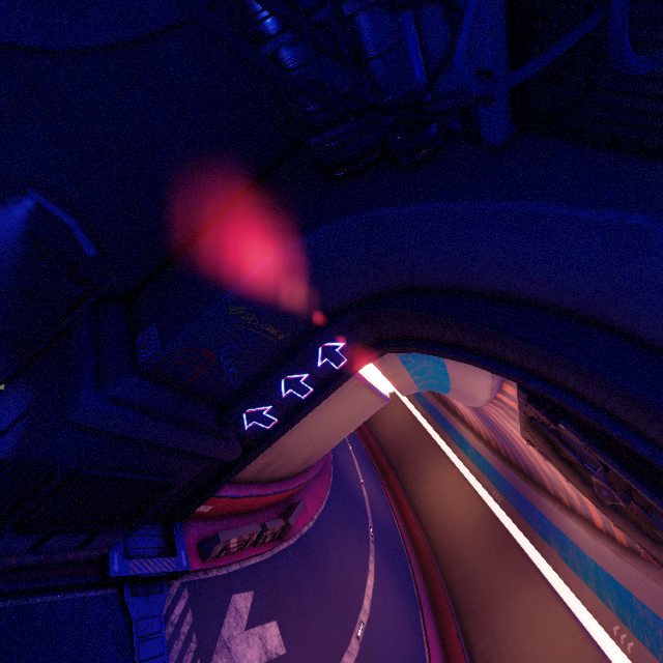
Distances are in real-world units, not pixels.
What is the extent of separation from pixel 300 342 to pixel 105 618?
7.83 meters

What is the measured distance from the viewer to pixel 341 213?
634 cm

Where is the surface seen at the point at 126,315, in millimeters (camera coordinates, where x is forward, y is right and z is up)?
(8328, -5140, 403)

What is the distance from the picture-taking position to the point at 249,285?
6.98 metres

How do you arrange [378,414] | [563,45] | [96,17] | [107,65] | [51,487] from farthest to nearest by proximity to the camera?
[378,414] → [51,487] → [107,65] → [96,17] → [563,45]

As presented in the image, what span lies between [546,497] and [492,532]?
765 cm

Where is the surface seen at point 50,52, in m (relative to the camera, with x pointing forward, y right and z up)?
(5.75, -4.88, 4.84)

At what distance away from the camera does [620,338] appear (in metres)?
5.51

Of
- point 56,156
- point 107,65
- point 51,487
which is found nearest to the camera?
point 107,65

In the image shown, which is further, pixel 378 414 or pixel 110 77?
pixel 378 414

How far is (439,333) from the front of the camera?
342 inches

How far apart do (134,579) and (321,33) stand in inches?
483

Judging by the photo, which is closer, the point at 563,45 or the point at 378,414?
the point at 563,45

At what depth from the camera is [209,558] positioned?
10844 mm

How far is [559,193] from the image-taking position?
14.4 ft

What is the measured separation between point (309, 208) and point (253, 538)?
12.2m

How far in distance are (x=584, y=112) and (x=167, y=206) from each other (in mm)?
8321

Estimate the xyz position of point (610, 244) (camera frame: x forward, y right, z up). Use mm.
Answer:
(4293, 3615, 1120)

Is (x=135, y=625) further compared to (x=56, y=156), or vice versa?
(x=135, y=625)

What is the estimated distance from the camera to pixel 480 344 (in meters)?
8.16

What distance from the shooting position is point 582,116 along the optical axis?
417cm

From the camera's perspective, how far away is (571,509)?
62.2 ft

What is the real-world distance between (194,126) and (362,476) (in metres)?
32.9
